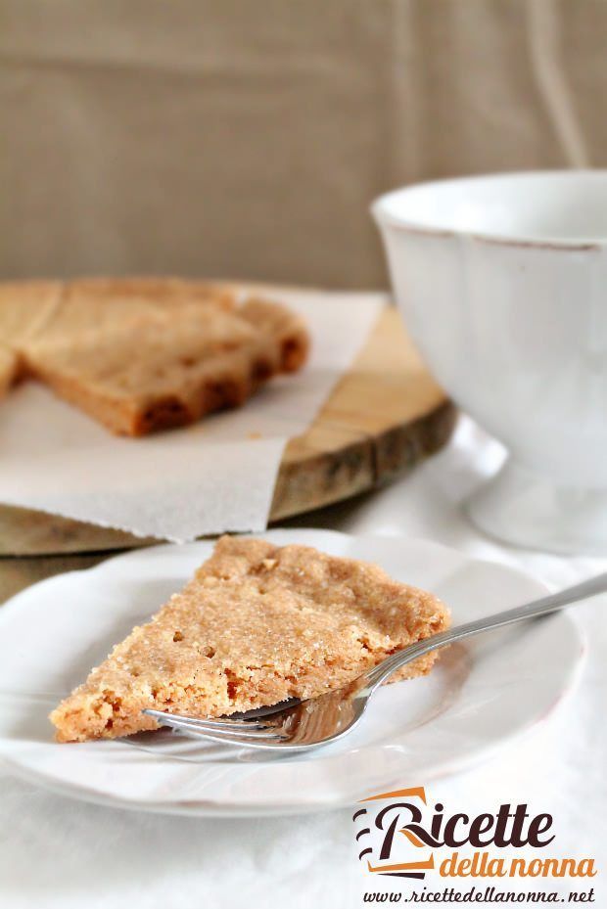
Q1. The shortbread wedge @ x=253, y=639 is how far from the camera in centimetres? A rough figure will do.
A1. 41 cm

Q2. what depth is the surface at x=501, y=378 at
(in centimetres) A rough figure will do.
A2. 50 cm

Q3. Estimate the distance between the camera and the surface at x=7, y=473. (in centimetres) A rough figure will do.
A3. 54 cm

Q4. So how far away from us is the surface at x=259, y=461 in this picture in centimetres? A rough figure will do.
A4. 53 cm

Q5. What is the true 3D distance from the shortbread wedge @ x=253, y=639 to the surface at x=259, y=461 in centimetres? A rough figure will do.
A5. 14 cm

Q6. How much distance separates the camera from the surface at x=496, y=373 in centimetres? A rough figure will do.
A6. 50 cm

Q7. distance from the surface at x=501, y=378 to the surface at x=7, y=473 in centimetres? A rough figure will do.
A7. 18 cm

